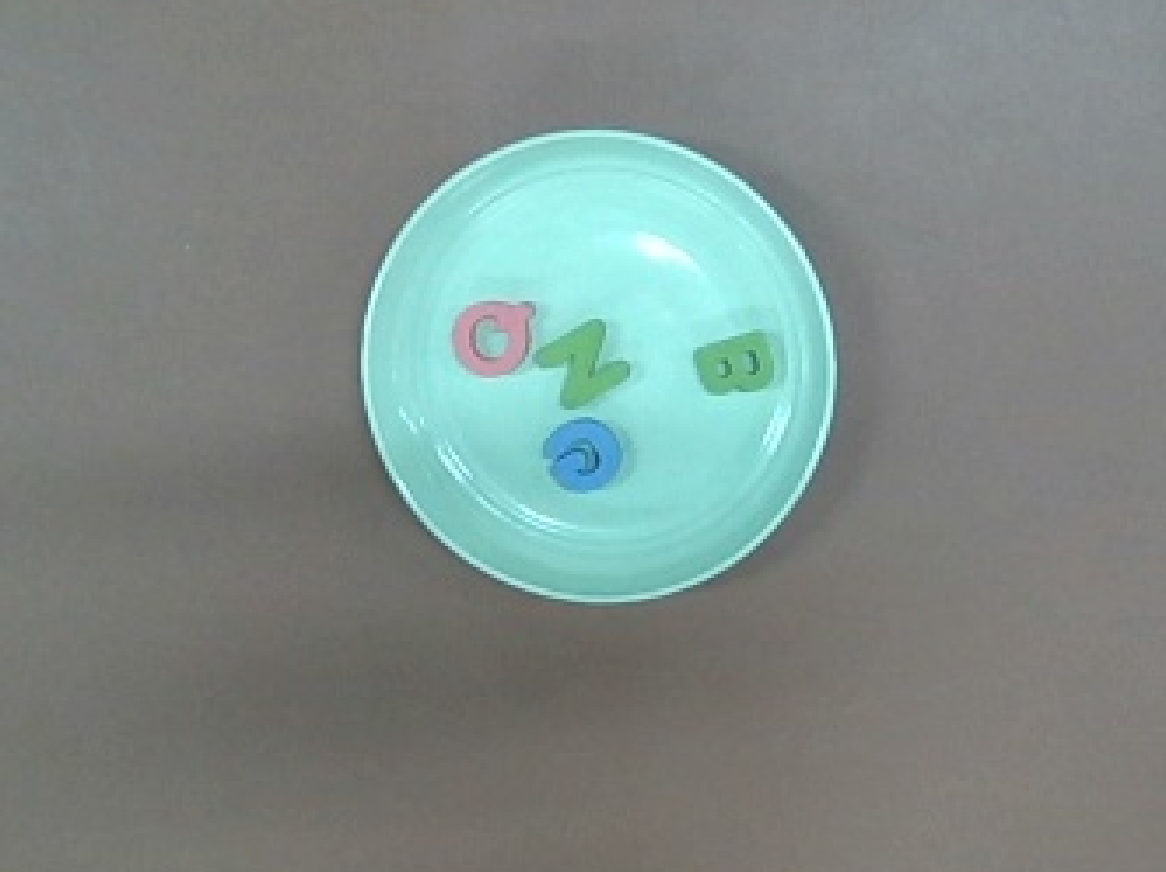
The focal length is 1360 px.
the mint green plate located at <597, 348> measured width - 19.7 cm
the mint green plate located at <597, 348> camera range - 58.3 cm
